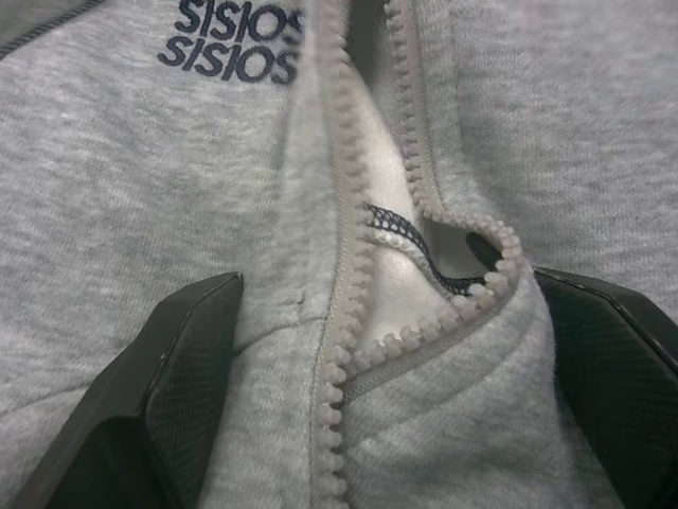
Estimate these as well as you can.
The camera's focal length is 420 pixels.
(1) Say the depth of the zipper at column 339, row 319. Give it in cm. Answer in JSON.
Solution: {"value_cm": 7.7}
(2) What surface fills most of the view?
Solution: Most of the view is filled by the soft, heather-grey fabric of a garment.
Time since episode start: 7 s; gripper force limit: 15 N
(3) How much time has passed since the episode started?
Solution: 7 s
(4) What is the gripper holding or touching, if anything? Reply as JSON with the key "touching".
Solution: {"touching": "grey fabric garment"}
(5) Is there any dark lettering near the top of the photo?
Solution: Yes, there is.
